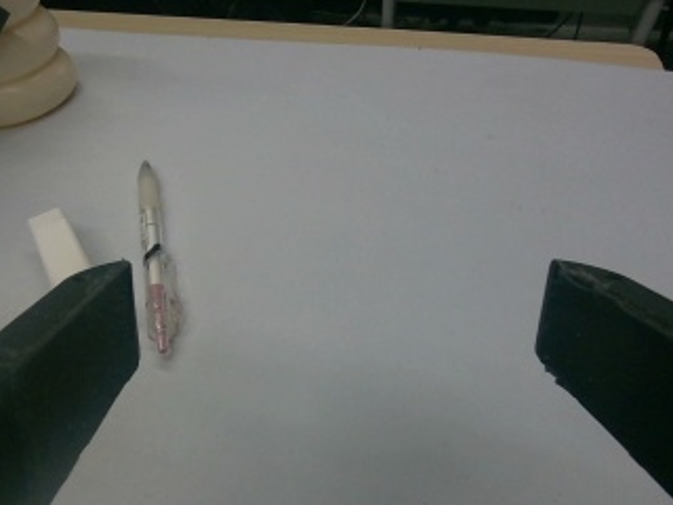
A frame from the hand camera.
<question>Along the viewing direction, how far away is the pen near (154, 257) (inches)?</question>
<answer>8.9 inches</answer>
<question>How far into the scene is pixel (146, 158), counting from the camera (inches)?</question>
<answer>11.7 inches</answer>
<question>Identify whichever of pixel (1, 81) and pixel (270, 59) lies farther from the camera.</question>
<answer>pixel (270, 59)</answer>
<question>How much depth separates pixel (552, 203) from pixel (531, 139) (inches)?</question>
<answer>1.6 inches</answer>
